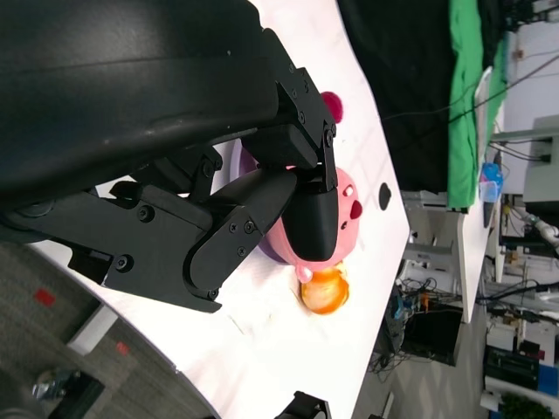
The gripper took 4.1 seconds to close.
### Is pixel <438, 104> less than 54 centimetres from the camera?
no

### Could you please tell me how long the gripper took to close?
The gripper took 4.1 seconds to close.

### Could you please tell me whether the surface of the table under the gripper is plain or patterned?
Plain white

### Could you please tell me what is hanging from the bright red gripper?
The gripper is actually black, not bright red.

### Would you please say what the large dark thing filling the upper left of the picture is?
It is part of a black robotic gripper or arm.

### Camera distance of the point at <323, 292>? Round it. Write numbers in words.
forty-nine centimetres

